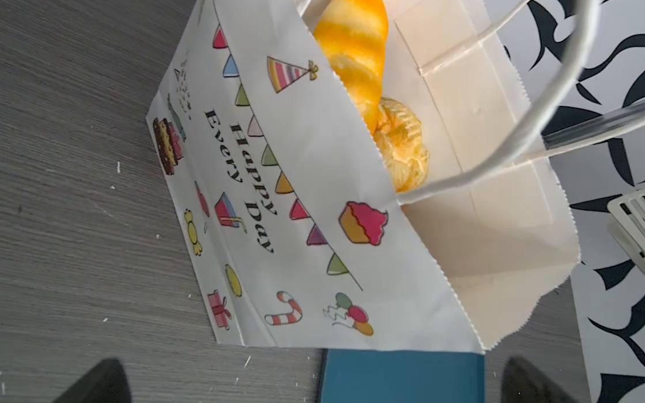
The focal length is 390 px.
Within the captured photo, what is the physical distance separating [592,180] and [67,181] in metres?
0.981

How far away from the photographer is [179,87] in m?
0.253

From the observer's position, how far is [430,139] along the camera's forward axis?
28.0 cm

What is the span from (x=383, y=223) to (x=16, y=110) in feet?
1.030

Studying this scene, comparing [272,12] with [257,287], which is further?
[257,287]

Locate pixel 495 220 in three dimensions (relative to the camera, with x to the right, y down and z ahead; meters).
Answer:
(0.114, 0.010, 0.263)

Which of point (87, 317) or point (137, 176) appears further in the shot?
point (137, 176)

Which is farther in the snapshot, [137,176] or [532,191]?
[137,176]

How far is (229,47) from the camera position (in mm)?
182

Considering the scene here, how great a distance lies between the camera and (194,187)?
11.83 inches

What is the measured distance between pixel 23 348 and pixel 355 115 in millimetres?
289

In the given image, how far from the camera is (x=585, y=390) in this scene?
29.88 inches

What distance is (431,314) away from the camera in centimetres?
16.4

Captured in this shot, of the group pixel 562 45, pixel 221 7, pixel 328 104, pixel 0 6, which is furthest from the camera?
pixel 562 45

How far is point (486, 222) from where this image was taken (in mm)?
267

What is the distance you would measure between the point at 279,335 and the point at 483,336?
13.3 cm

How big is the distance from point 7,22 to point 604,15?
830 mm

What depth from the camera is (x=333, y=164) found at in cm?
16.2

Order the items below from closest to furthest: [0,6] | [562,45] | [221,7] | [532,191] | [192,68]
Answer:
[221,7], [192,68], [532,191], [0,6], [562,45]

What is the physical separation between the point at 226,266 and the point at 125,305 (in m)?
0.102

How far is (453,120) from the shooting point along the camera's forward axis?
266 mm

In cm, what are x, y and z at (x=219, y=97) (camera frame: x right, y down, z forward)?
(-5.7, -5.4, 20.7)

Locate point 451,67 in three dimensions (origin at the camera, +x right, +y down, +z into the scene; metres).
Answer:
(0.084, -0.084, 0.253)
